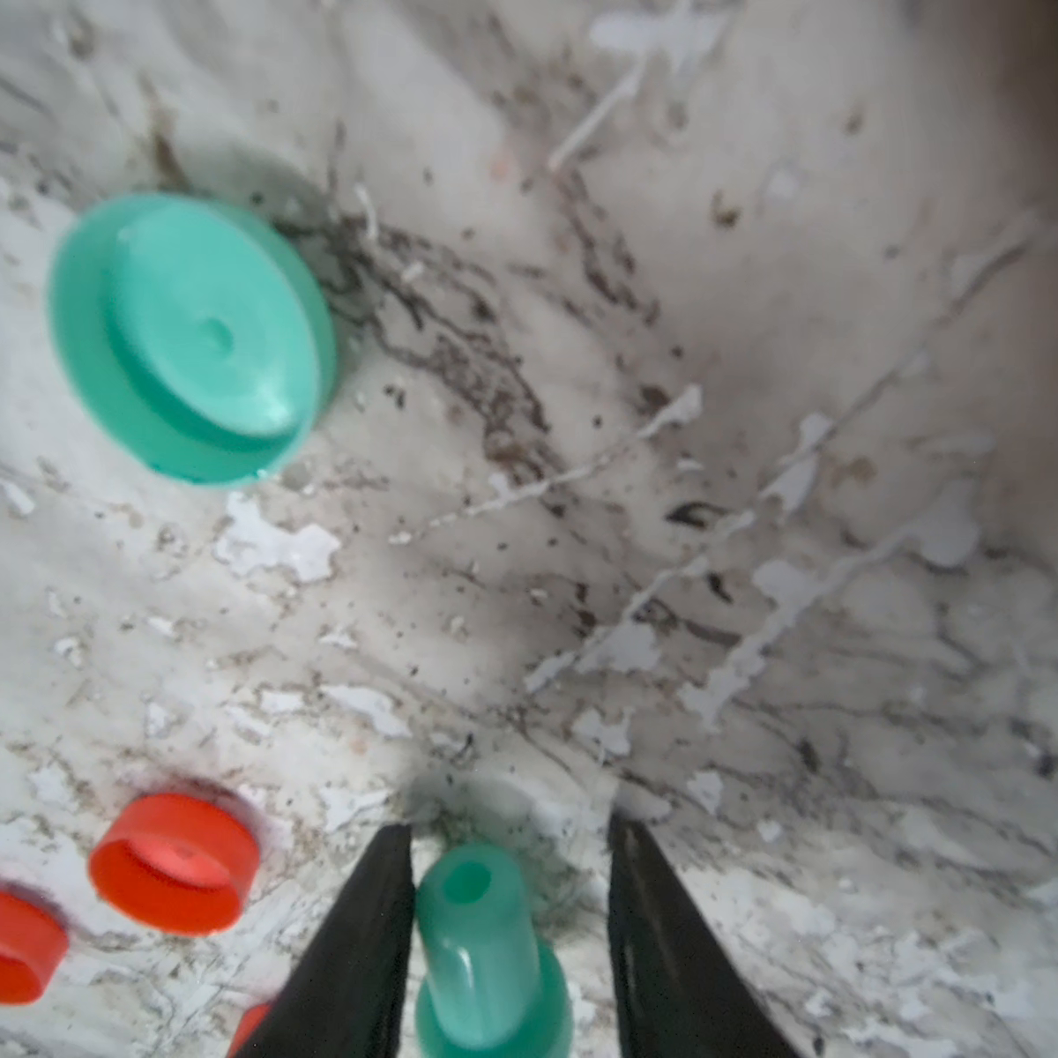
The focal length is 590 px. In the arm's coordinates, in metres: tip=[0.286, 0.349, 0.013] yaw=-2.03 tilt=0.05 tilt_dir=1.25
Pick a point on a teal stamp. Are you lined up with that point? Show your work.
Teal stamp: pixel (482, 953)
Spot straight below the gripper: (498, 863)
Error right in the picture ≈ -0.001 m
Error up in the picture ≈ -0.002 m
Picture right, in the arm's axes = (cos(yaw), sin(yaw)) = (cos(-2.03), sin(-2.03)) = (-0.443, -0.896)
Picture up, in the arm's axes = (-sin(yaw), cos(yaw)) = (0.896, -0.443)
Move = error right * picture right + error up * picture up = -0.001 * (-0.443, -0.896) + (-0.002) * (0.896, -0.443) = (-0.001, 0.002) m
Target = tip + move = (0.286, 0.349) + (-0.001, 0.002) = (0.285, 0.351) m
Distance to move = sqrt((-0.001)^2 + 0.002^2) = 0.002 m
Lined up (within 0.02 m)? 0.002 < 0.02, so yes
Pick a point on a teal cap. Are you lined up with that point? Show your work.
Teal cap: pixel (193, 333)
Spot straight below the gripper: (498, 863)
Error right in the picture ≈ -0.034 m
Error up in the picture ≈ 0.077 m
Picture right, in the arm's axes = (cos(yaw), sin(yaw)) = (cos(-2.03), sin(-2.03)) = (-0.443, -0.896)
Picture up, in the arm's axes = (-sin(yaw), cos(yaw)) = (0.896, -0.443)
Move = error right * picture right + error up * picture up = -0.034 * (-0.443, -0.896) + 0.077 * (0.896, -0.443) = (0.084, -0.004) m
Target = tip + move = (0.286, 0.349) + (0.084, -0.004) = (0.370, 0.345) m
Distance to move = sqrt(0.084^2 + (-0.004)^2) = 0.084 m
Lined up (within 0.02 m)? 0.084 >= 0.02, so no
